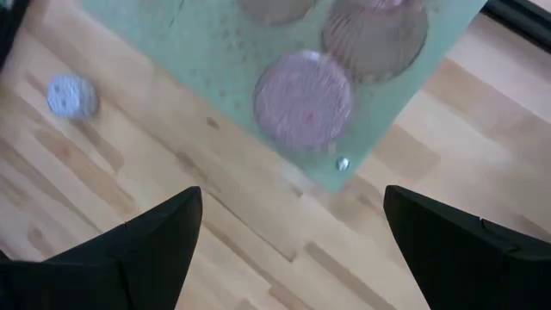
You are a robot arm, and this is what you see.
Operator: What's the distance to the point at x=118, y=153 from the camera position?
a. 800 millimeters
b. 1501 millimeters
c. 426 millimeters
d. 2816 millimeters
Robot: c
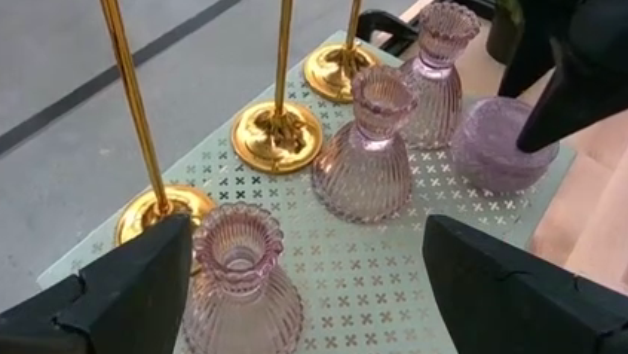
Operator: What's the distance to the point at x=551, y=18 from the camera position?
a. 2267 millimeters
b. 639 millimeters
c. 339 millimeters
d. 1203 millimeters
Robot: c
